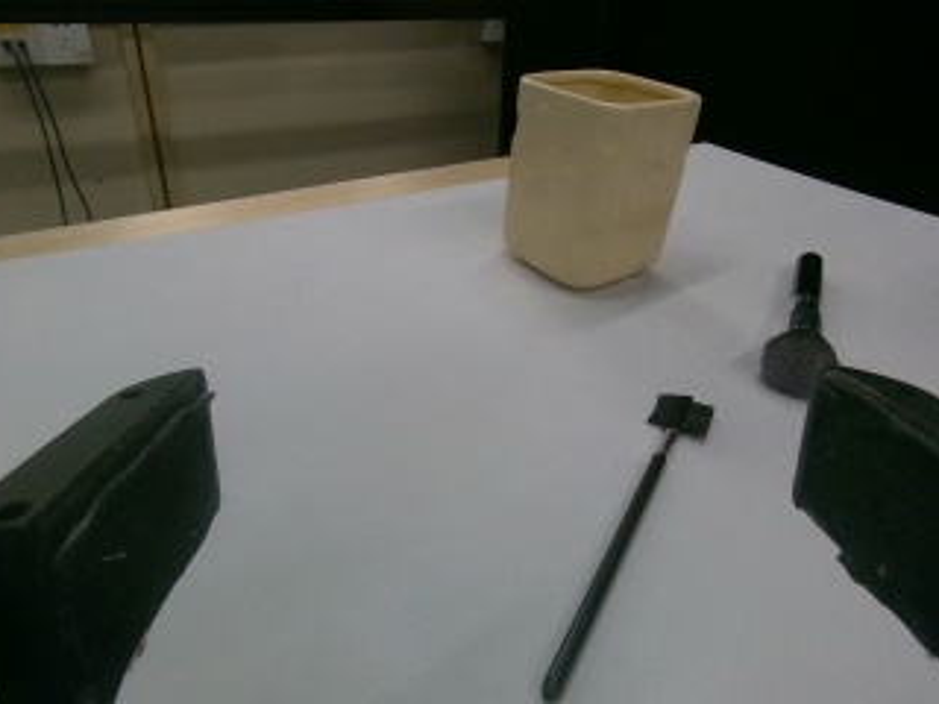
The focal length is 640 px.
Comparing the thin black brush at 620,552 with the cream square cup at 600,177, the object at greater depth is the cream square cup.
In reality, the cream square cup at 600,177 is 3.8 inches wide.
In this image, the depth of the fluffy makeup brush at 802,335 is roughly 11.9 inches.
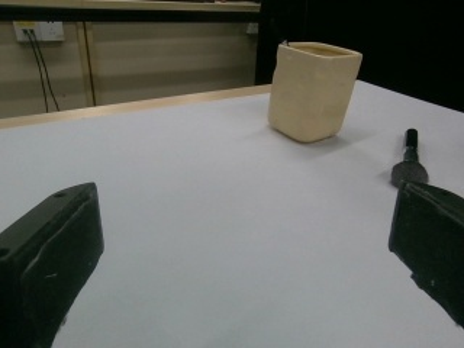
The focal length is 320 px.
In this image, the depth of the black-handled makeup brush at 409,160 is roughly 13.4 inches.
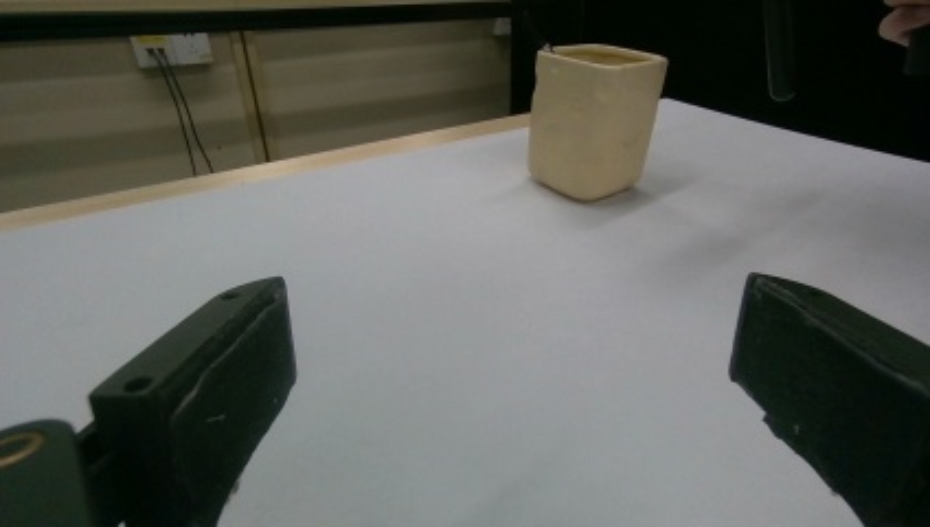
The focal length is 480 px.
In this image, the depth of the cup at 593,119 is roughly 13.9 inches.
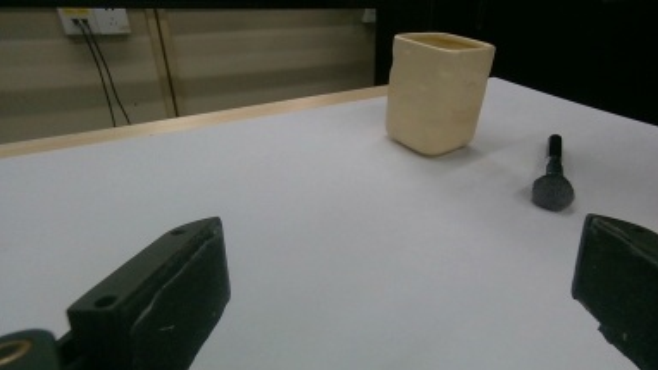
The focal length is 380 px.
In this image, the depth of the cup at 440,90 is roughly 13.7 inches.
